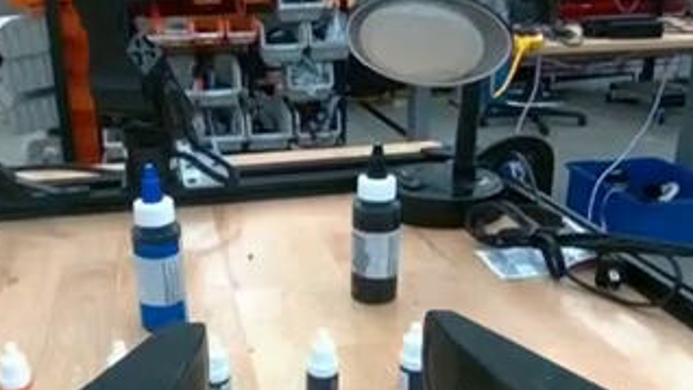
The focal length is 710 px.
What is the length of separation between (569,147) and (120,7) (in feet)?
9.67

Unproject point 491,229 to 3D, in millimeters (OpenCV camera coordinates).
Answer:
(130, 33, 668)

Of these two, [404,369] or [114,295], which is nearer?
[404,369]

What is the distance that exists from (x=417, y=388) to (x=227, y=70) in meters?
2.14

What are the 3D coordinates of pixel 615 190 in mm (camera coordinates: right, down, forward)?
(893, -12, 2512)

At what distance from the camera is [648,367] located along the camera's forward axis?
1.541 ft

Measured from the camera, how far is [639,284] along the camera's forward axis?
1.867 ft

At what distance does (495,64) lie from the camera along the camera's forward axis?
568 millimetres

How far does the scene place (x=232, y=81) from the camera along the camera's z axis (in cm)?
244.3

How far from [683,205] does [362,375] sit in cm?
226.9

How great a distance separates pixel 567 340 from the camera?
19.63 inches

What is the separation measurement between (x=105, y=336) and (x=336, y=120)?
6.931 ft

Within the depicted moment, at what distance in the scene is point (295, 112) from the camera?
2528 millimetres

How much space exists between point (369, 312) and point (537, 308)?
4.86 inches

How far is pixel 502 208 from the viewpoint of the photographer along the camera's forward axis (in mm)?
684

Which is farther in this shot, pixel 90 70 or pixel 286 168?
pixel 286 168

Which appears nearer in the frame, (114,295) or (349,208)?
(114,295)

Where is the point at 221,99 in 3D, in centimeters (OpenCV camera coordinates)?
(-44.0, -33.3, 242.8)

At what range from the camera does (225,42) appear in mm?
2350

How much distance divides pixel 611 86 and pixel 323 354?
13.363 feet

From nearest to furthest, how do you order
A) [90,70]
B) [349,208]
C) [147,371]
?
[147,371] < [90,70] < [349,208]

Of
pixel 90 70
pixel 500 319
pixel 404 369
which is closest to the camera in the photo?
pixel 404 369

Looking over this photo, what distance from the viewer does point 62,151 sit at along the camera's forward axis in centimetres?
262.3
